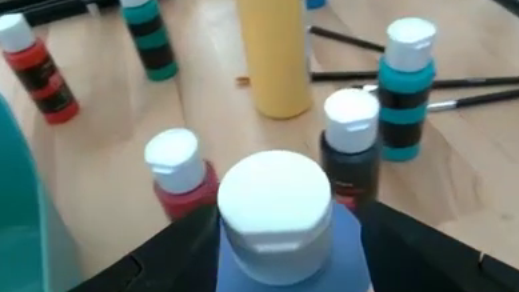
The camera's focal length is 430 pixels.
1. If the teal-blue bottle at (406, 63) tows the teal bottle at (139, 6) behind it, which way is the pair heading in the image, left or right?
Right.
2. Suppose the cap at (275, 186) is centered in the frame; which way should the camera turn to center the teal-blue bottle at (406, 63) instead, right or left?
Right.
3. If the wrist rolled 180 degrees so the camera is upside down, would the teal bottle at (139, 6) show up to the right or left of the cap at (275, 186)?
Right.
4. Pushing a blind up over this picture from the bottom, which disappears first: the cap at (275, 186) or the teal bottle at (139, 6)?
The cap.
